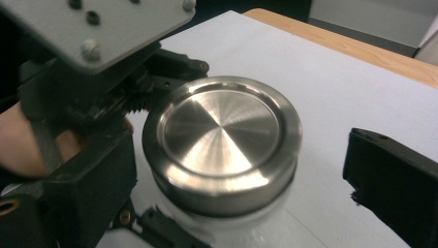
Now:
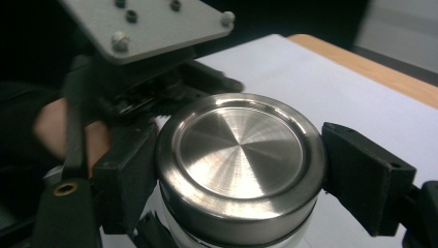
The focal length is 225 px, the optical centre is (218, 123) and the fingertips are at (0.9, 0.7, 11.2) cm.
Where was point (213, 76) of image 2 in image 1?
[178, 61]
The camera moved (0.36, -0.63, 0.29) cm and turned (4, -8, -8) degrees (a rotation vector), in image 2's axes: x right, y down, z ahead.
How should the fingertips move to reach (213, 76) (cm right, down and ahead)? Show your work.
Match in image 1: (178, 61)
Lens distortion: small
With the camera's turn undone = (178, 61) rotated by (-4, 8, 8) degrees = (218, 76)
Parallax in x = 218 − 213 = 5 px, too small to triangulate
Depth ≈ 16.4 cm
Right of the camera = (x − centre x) × depth ÷ focal length = (213 − 218) × 16.4 ÷ 225 = -0.4 cm
Down from the camera = (y − centre y) × depth ÷ focal length = (76 − 123) × 16.4 ÷ 225 = -3.4 cm
Offset = (right, down, depth) − fingertips = (-0.4, -3.4, 16.4) − (0.9, 0.7, 11.2) = (-1.3, -4.1, 5.2) cm
Between the fingers? no
